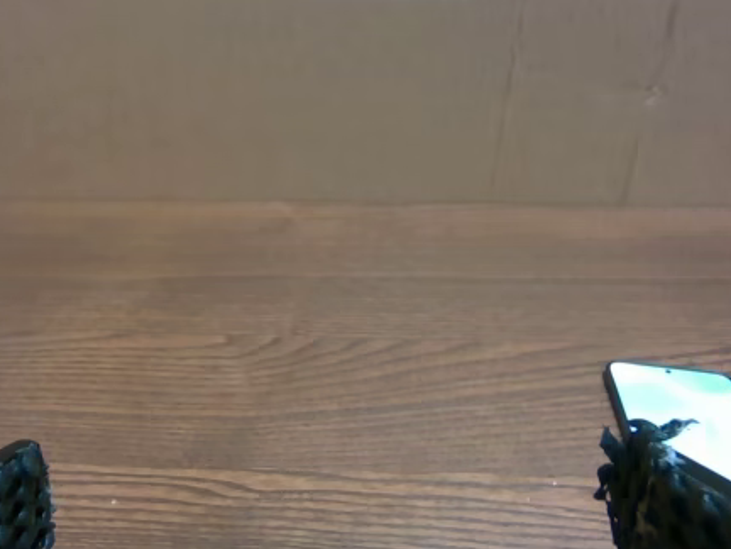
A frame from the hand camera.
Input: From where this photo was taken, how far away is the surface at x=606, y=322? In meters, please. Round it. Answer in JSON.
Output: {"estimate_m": 0.43}
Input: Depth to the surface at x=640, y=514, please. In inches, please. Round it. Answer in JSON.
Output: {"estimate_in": 4}
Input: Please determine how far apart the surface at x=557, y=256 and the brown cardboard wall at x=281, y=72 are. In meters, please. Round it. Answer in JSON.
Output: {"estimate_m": 0.32}
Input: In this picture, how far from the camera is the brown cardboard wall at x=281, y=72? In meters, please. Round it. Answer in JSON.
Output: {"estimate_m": 0.55}
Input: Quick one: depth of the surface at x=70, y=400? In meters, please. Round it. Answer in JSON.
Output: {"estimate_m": 0.33}
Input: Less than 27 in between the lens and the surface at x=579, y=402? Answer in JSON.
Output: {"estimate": true}
